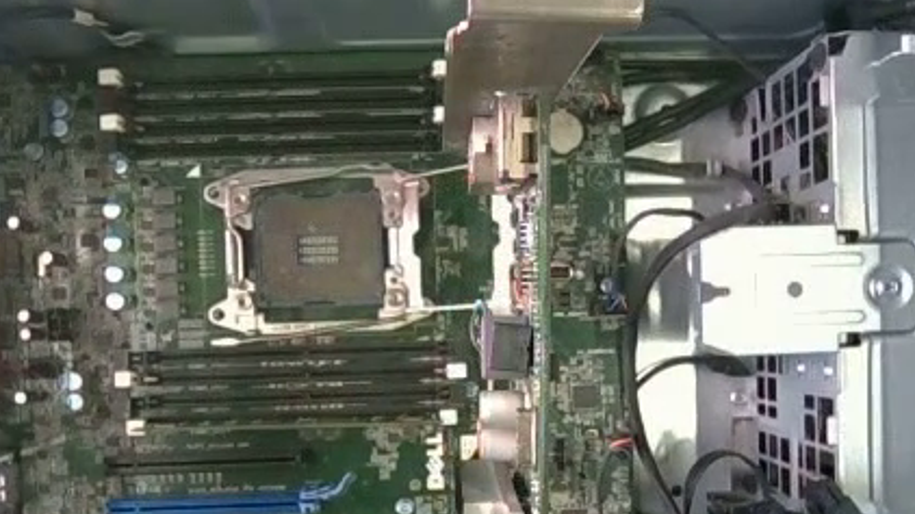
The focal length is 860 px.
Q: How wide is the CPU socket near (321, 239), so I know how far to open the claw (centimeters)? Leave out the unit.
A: 8.5
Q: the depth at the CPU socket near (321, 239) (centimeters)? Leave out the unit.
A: 39.3
